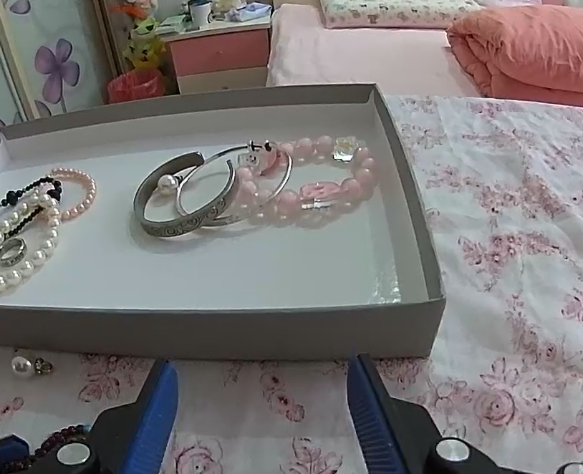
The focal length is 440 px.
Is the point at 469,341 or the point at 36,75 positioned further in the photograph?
the point at 36,75

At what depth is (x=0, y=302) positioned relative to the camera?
207mm

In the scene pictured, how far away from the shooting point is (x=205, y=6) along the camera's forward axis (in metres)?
1.76

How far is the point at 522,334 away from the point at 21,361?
0.22 meters

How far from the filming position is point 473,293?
0.19 meters

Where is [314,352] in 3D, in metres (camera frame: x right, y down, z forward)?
(0.009, 0.044, 0.166)

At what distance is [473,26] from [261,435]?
4.308 feet

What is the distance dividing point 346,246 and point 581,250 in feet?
0.44

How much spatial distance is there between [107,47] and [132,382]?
2.28 m

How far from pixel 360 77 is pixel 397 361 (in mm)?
1138

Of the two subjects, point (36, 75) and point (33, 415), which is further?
point (36, 75)

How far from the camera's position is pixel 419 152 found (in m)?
0.29

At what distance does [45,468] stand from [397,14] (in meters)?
1.76

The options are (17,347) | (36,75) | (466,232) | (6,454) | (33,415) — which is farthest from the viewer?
(36,75)

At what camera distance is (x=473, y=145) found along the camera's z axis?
0.971ft

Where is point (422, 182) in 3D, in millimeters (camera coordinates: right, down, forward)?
(81, -34, 264)

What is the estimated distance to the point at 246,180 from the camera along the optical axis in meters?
0.26

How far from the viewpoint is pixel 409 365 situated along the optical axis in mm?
167

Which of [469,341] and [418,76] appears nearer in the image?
[469,341]

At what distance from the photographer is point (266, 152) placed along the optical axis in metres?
0.27

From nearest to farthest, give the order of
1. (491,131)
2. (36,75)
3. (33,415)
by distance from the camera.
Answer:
(33,415) → (491,131) → (36,75)

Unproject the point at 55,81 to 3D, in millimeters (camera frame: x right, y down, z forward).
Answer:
(-963, -659, 1563)

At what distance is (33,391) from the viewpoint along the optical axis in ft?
0.54
